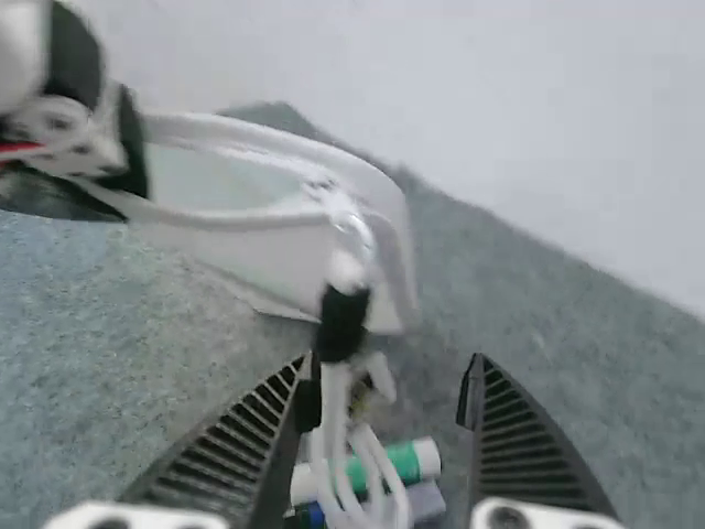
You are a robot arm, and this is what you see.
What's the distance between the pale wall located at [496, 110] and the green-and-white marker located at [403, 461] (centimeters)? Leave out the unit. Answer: 31
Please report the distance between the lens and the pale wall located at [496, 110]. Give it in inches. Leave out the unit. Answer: 17
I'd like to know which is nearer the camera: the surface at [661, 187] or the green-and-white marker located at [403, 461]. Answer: green-and-white marker located at [403, 461]
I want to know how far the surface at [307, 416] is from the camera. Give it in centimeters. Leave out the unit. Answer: 12
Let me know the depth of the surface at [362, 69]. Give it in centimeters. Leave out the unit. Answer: 52
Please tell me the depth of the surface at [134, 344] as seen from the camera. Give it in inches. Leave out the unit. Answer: 13
